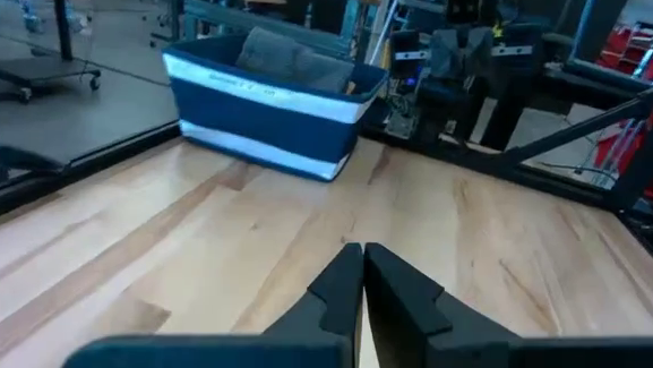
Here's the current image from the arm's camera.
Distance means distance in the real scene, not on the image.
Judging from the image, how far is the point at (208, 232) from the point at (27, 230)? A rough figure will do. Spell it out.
Fifteen centimetres.
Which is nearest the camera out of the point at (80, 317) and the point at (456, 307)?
The point at (456, 307).
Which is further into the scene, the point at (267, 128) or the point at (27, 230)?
The point at (267, 128).
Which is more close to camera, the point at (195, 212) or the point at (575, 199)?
The point at (195, 212).
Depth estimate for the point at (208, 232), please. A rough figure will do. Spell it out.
Thirty-five centimetres.
